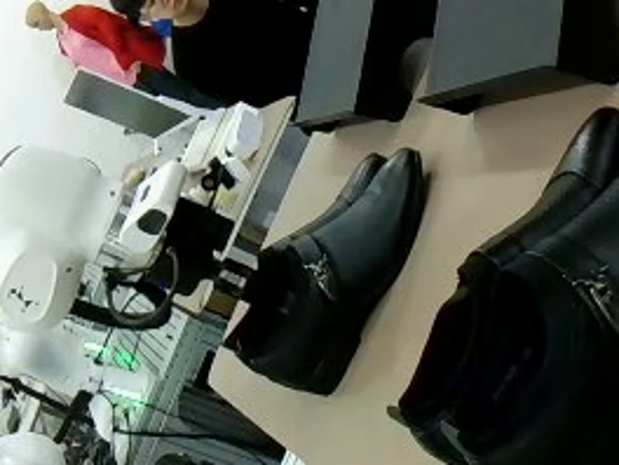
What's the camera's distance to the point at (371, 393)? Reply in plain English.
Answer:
Estimated at 30.6 in.
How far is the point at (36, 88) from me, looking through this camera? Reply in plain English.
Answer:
Roughly 204.1 in from the viewpoint.
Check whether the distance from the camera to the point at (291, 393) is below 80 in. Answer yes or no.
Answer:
yes
